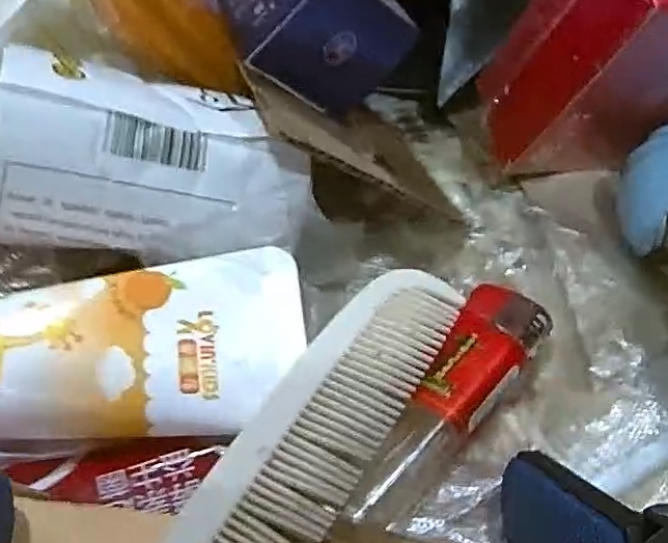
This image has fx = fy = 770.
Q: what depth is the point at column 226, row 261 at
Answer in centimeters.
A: 18.1
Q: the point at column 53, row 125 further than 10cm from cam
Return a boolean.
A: true
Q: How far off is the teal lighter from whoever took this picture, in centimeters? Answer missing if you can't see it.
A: missing
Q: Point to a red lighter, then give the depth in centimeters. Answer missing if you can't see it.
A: column 478, row 370, 17.3cm
